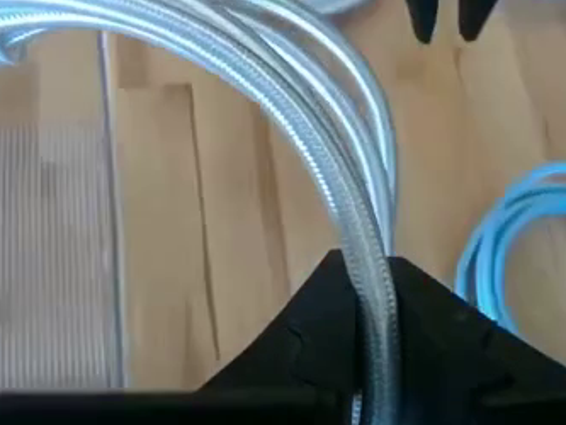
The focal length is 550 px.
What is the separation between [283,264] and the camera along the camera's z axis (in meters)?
0.309

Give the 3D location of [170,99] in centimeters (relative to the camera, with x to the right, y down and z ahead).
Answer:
(-6.5, -6.6, 32.4)

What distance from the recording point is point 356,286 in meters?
0.090

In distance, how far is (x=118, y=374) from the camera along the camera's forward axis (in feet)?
0.937

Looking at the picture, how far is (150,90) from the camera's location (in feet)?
1.062

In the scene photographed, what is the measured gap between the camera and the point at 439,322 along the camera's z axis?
75 millimetres

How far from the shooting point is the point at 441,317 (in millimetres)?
77

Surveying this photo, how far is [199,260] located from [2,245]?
0.330ft

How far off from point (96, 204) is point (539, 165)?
27.0 centimetres

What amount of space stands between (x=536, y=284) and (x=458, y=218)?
0.061 meters

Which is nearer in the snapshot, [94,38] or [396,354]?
[396,354]

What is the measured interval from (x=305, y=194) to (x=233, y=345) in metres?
0.093

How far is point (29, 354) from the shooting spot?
28.3 cm

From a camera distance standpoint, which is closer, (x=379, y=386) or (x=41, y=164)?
(x=379, y=386)

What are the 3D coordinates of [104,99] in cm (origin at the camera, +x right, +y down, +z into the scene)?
(-10.2, -6.5, 31.9)

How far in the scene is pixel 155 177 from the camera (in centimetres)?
31.2

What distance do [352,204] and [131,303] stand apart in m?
0.228

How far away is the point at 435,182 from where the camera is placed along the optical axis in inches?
13.08

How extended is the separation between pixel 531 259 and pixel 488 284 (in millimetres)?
42

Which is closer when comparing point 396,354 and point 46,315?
point 396,354

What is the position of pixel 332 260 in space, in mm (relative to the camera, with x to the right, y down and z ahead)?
(9, 9, 102)
